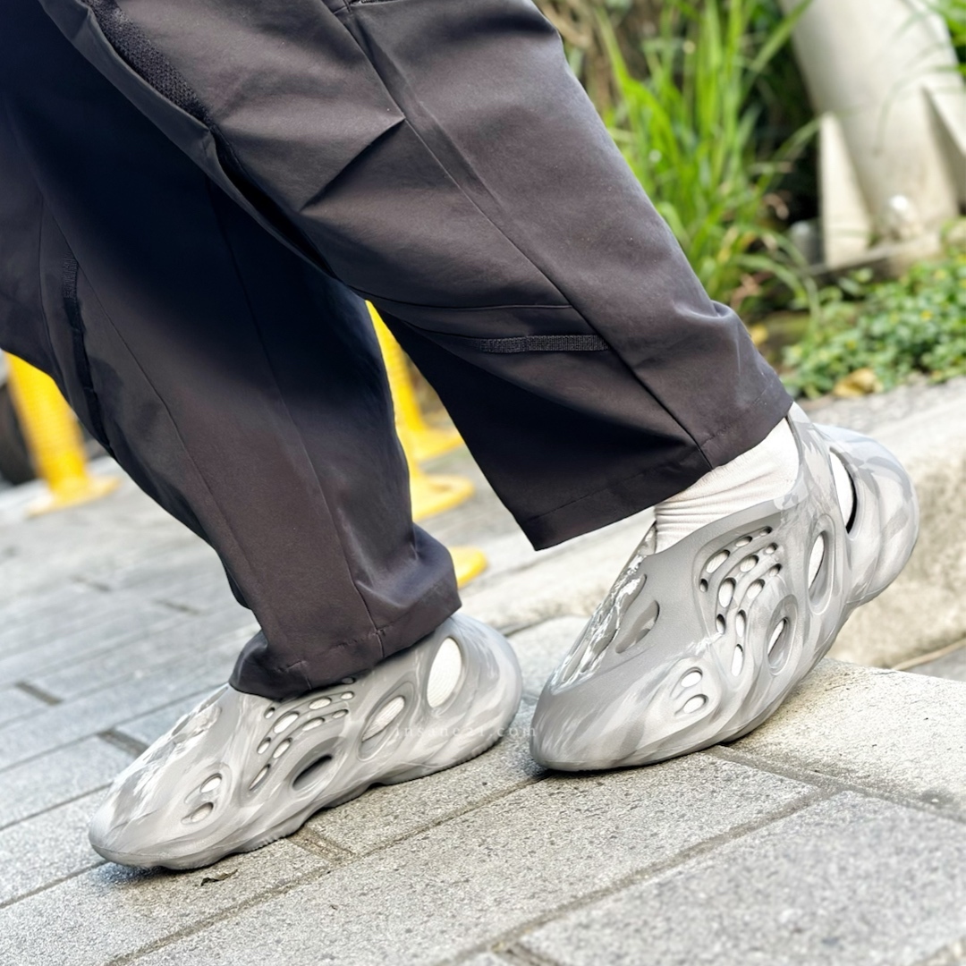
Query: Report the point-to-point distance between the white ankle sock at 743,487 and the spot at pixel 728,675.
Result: 0.117 m.
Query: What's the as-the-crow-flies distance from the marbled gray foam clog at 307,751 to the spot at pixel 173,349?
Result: 0.269 m.
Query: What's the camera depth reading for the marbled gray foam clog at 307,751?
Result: 1.216 m.
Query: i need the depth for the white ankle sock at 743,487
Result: 1.174 m.
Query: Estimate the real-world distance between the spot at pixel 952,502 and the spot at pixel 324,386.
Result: 0.713 m.
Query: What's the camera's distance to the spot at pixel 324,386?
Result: 1.230 m.
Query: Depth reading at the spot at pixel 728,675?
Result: 1.152 m.
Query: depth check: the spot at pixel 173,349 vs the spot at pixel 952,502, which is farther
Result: The spot at pixel 952,502.
